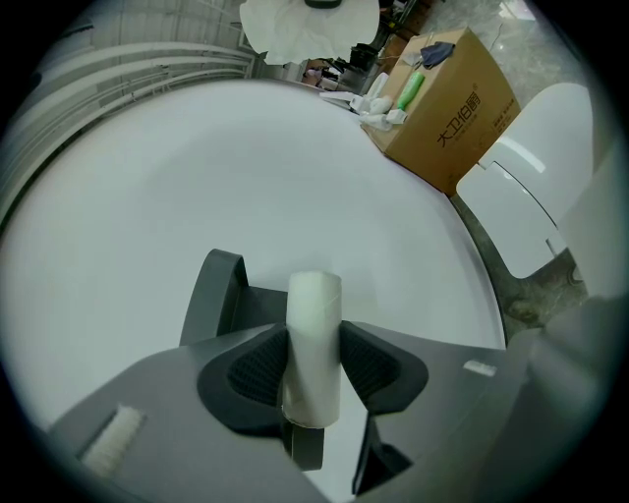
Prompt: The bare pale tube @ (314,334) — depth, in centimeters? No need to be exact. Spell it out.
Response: Nine centimetres

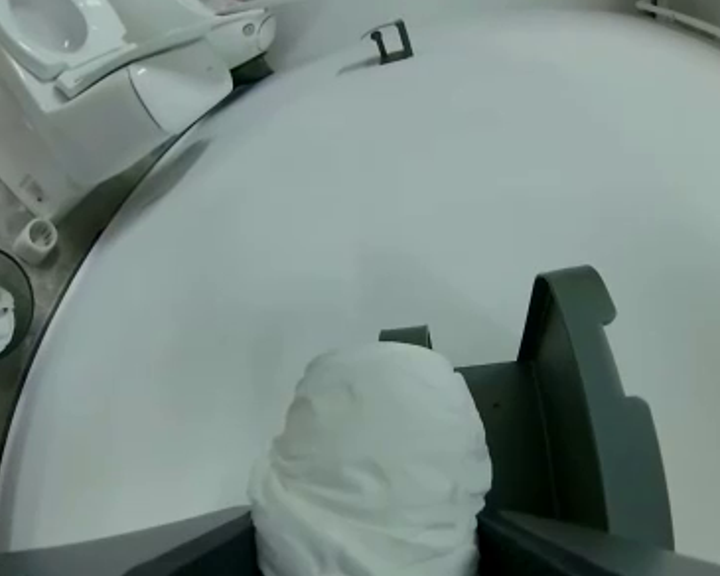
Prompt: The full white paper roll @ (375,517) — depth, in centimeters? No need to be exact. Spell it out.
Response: Six centimetres

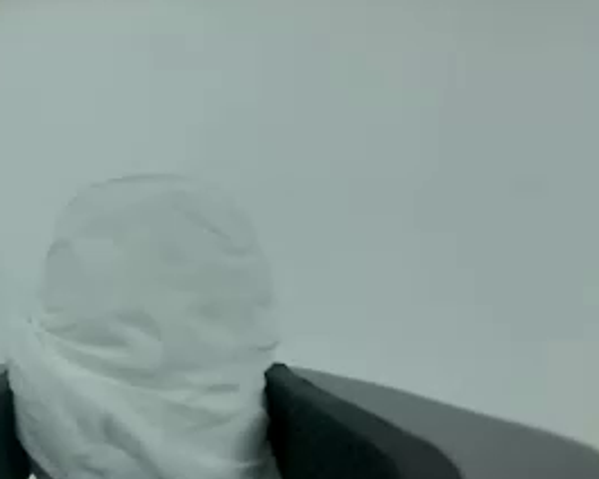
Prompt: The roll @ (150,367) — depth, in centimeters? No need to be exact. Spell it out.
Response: Eight centimetres

